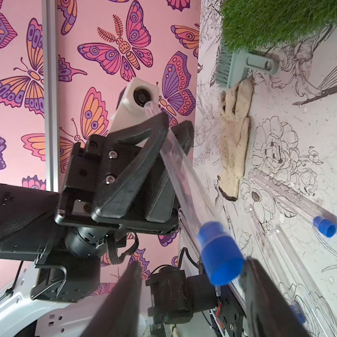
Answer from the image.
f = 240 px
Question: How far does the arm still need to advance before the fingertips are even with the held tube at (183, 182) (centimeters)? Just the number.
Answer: 4

